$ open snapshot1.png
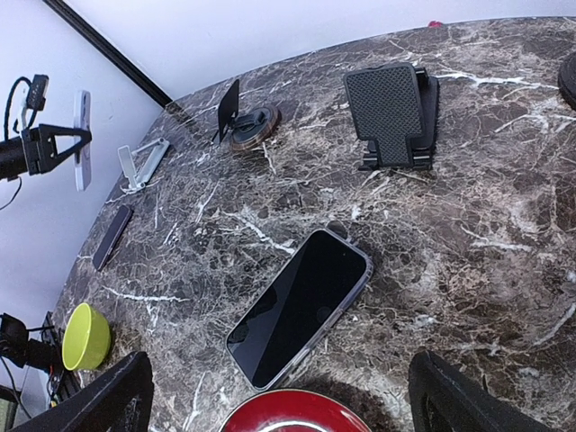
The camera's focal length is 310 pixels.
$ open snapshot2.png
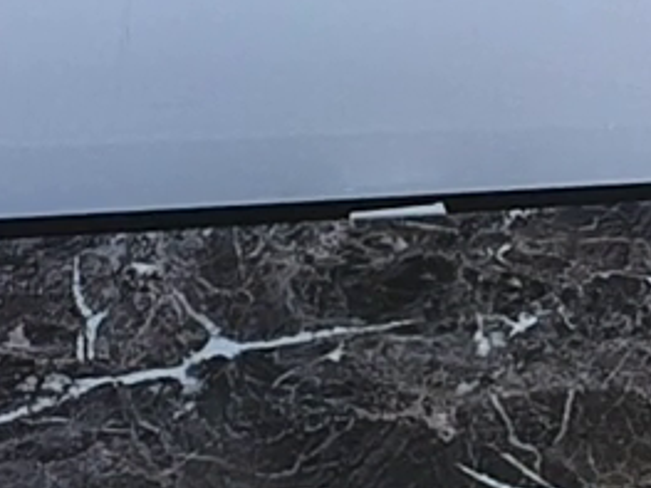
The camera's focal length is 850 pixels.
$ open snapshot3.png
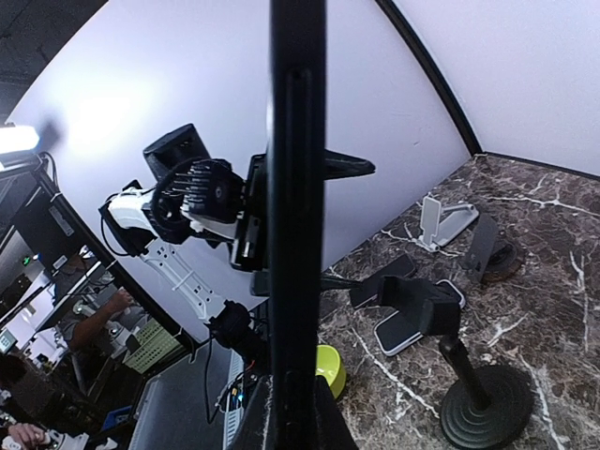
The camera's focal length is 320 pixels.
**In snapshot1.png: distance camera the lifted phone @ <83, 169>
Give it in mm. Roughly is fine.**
390mm

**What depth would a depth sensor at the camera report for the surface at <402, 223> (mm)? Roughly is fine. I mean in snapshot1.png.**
250mm

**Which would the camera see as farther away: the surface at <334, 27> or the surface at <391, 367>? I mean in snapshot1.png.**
The surface at <334, 27>

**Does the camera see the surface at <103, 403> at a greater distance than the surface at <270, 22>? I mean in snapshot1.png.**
No

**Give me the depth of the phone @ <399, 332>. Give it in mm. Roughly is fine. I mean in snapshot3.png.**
469mm

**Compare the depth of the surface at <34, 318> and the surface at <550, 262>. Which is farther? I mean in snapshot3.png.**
The surface at <34, 318>

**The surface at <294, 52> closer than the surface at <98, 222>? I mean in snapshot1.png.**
Yes

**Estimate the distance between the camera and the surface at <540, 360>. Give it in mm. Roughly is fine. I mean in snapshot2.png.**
434mm

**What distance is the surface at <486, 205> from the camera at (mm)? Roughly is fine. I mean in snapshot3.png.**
577mm

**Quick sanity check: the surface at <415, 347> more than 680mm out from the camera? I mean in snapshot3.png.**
No

